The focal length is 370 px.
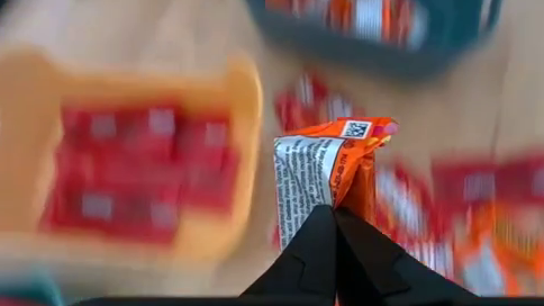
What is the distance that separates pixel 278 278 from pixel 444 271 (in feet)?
0.76

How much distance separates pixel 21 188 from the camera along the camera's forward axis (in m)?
0.30

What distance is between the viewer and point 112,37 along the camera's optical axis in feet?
1.21

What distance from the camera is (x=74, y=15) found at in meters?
0.38

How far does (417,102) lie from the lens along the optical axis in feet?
1.03

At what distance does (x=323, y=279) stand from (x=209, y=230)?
24.0 cm

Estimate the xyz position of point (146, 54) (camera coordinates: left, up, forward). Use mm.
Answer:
(118, 93, 359)

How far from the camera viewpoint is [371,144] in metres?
0.11

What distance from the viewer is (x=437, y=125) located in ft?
1.00

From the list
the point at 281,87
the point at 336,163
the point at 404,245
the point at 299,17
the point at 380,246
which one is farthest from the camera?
the point at 281,87

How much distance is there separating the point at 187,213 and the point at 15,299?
0.13m

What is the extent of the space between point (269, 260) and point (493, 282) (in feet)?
0.55

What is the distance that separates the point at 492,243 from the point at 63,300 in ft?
1.09

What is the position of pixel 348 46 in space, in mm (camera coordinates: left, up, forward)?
(-63, 86, 292)

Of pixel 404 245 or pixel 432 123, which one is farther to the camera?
pixel 432 123

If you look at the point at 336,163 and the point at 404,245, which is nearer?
the point at 336,163

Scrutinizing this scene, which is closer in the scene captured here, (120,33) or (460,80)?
(460,80)

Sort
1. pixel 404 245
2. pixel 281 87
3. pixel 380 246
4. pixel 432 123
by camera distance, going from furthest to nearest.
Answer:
pixel 281 87, pixel 432 123, pixel 404 245, pixel 380 246

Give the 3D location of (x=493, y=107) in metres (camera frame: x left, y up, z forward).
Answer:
(-0.196, 0.040, 0.304)

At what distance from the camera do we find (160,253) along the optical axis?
0.950ft

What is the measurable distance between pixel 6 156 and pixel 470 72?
1.270 ft

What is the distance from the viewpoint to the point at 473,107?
307 mm

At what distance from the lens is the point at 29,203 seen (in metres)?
0.30
